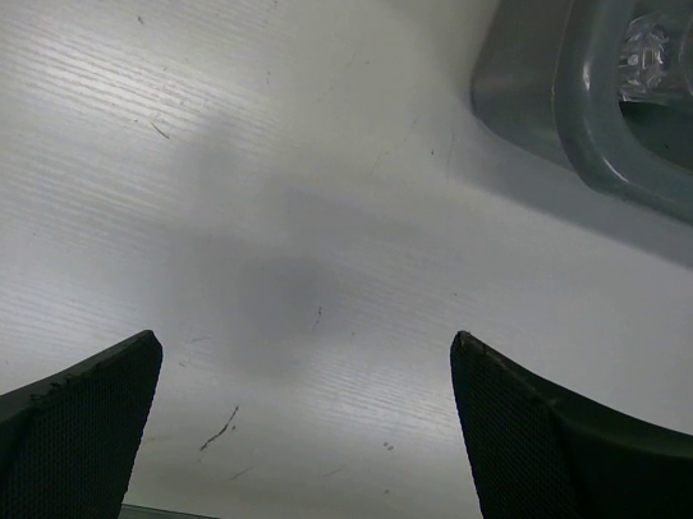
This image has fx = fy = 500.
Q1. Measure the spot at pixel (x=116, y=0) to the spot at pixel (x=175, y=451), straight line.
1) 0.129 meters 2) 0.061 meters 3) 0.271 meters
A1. 3

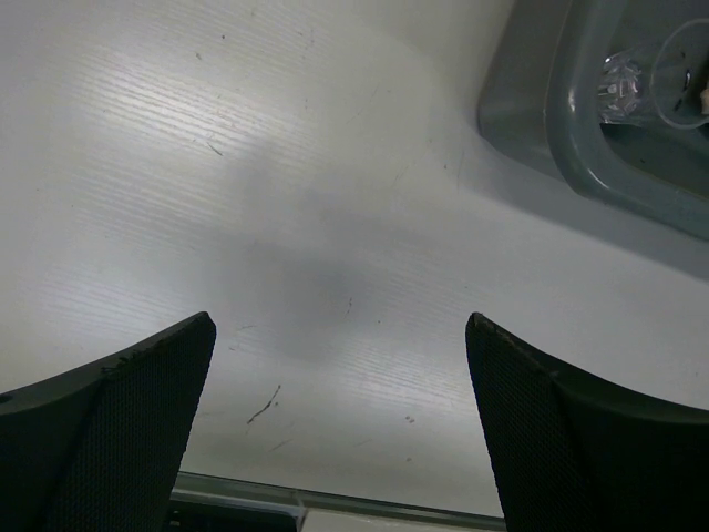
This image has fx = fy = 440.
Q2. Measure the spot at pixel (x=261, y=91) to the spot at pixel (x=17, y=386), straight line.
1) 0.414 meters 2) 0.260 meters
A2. 2

